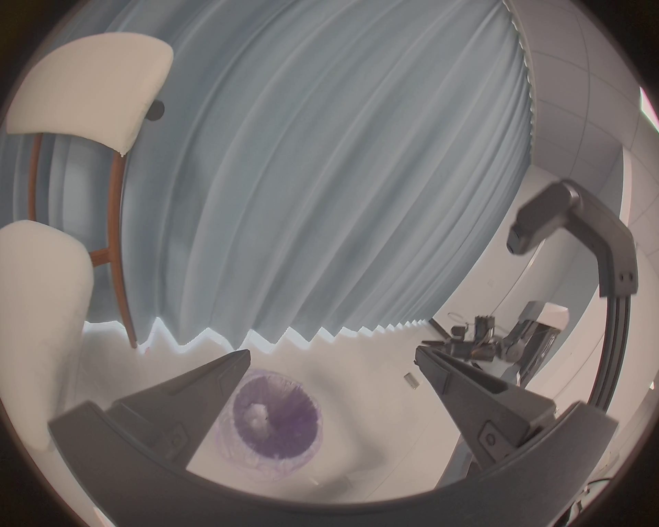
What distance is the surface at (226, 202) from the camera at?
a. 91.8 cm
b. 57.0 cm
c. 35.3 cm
c
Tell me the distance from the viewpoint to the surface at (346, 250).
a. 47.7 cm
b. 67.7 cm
b
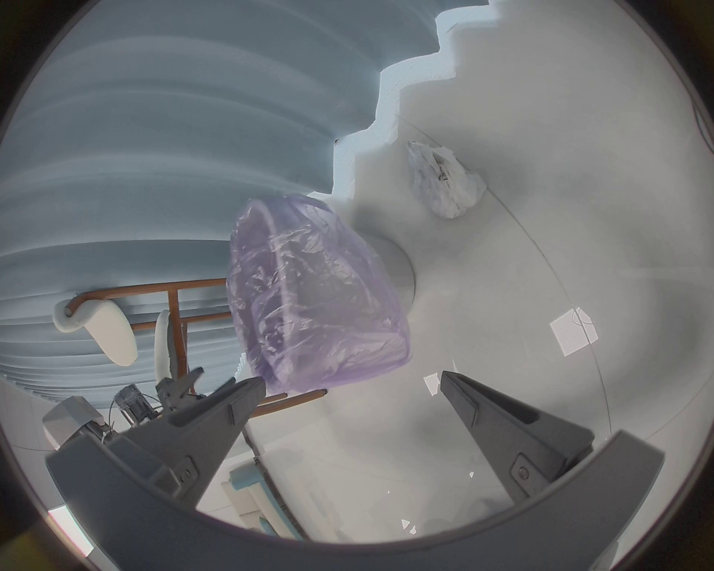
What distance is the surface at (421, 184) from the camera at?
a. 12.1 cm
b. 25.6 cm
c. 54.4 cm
b
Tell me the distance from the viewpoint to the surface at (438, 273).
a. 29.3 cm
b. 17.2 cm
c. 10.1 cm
a
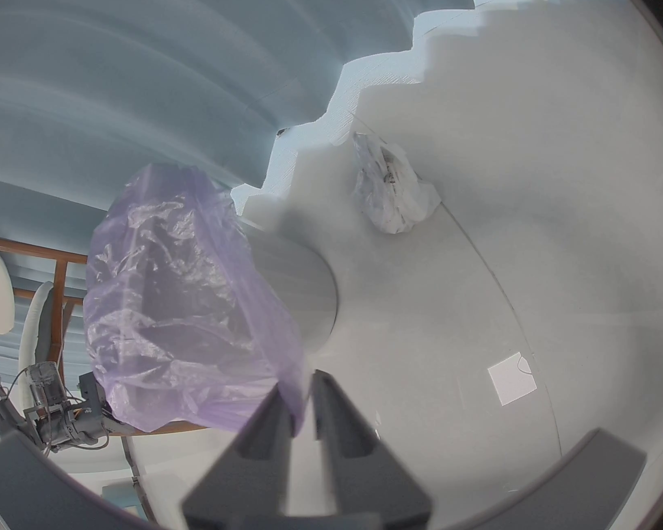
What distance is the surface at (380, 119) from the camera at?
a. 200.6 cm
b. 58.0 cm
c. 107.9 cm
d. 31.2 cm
d
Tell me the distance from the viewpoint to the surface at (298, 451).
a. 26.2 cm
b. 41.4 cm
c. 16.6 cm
a
